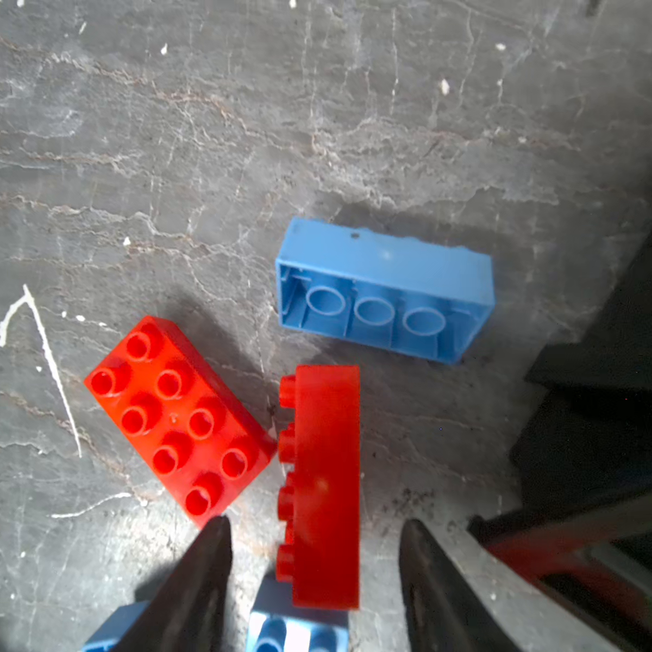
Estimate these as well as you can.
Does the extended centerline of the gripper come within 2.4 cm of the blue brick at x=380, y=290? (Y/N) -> N
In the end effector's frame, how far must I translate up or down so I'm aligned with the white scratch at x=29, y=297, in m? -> up 0.030 m
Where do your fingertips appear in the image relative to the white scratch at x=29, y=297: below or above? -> below
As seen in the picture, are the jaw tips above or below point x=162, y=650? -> above
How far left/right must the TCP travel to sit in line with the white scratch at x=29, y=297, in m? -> left 0.117 m
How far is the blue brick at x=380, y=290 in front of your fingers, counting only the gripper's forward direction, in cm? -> 4.5 cm
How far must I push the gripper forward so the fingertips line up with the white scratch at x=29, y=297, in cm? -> 7.9 cm
